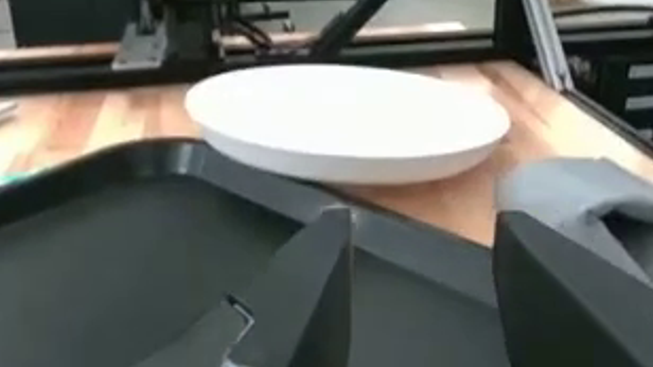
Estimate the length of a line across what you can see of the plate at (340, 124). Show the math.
Actual span ≈ 24.9 cm
Edge pixels: (191, 116), (506, 133)
Span in pixels = √((506 − 191)² + (133 − 116)²) = 315 px
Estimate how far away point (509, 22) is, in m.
0.761
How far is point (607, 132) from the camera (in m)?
0.605
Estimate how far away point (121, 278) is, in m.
0.414
